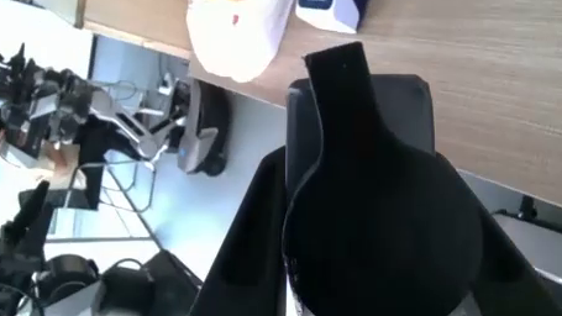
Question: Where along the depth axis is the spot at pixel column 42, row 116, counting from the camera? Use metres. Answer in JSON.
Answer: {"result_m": 1.75}

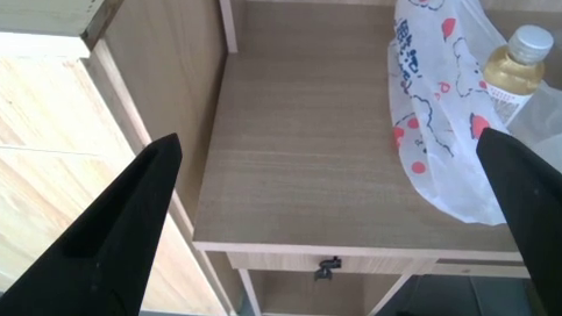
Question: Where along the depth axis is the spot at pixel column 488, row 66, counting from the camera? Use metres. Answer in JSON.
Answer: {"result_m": 0.44}

